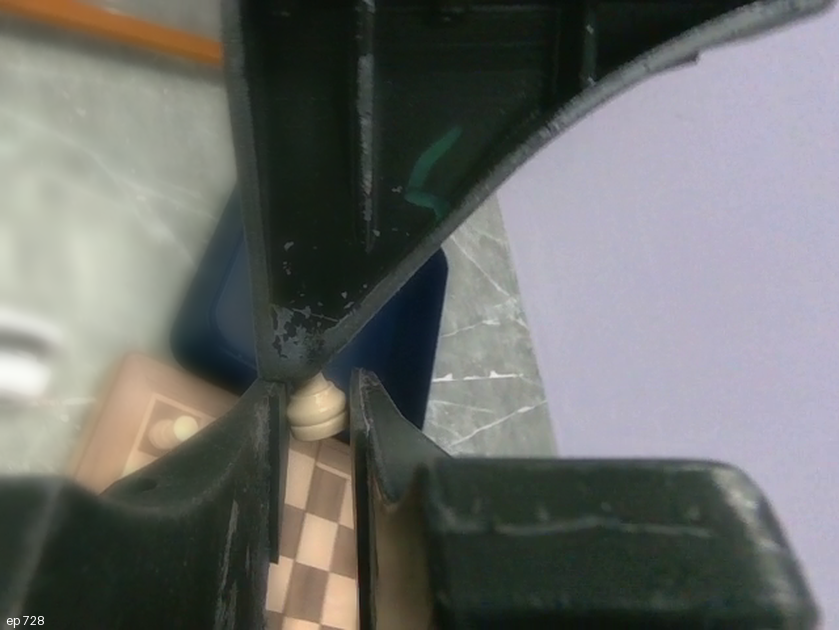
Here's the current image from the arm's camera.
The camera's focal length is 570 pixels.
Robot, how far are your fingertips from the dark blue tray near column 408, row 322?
355mm
